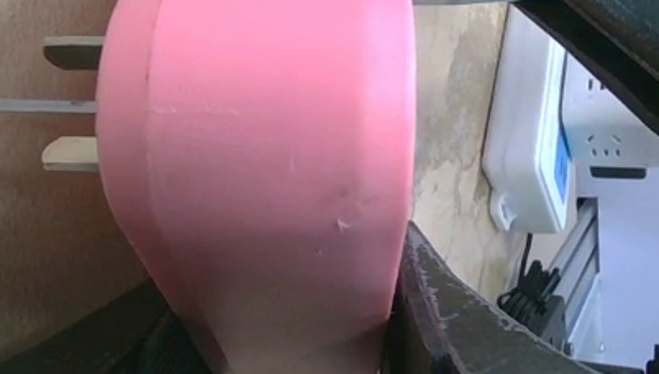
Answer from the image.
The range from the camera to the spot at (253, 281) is 8.9 centimeters.
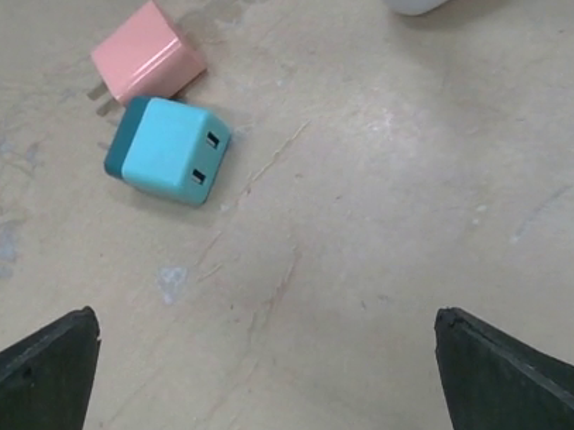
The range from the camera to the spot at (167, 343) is 27.0 centimeters.
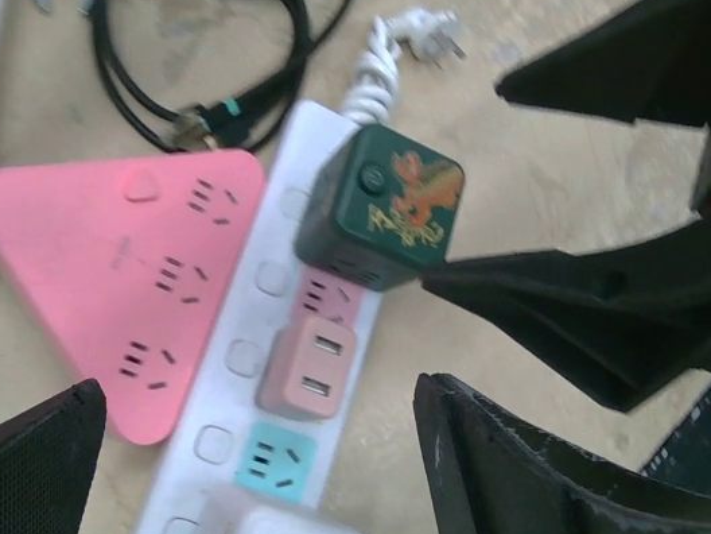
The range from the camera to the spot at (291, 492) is 26.5 centimeters.
